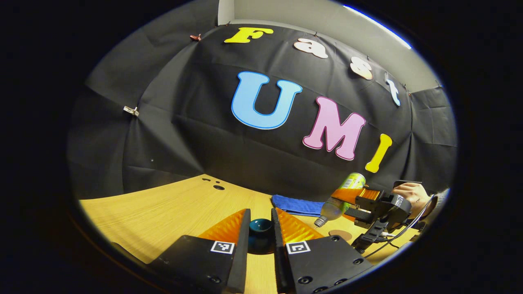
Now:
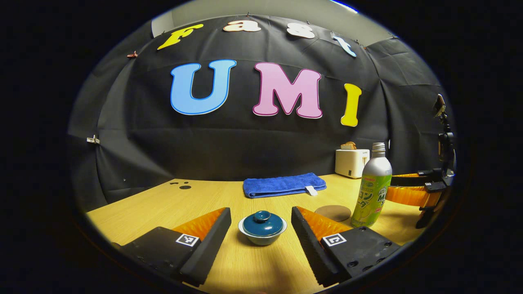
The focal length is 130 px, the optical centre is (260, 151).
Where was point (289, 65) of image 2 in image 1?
[344, 105]
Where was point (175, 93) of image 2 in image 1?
[238, 98]
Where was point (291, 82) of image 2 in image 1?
[341, 123]
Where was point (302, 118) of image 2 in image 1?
[338, 157]
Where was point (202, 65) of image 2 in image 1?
[270, 79]
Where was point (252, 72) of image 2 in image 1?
[312, 103]
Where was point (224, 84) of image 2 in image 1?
[286, 107]
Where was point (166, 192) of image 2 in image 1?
[200, 189]
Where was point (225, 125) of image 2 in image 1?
[275, 145]
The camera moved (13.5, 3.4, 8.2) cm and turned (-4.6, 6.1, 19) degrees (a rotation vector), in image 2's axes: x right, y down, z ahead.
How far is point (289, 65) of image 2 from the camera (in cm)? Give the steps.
Same point in image 1: (344, 105)
Lens distortion: too large to triangulate
Estimated depth: about 53.0 cm
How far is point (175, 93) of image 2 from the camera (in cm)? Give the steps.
Same point in image 1: (238, 98)
Lens distortion: too large to triangulate
Estimated depth: about 46.0 cm
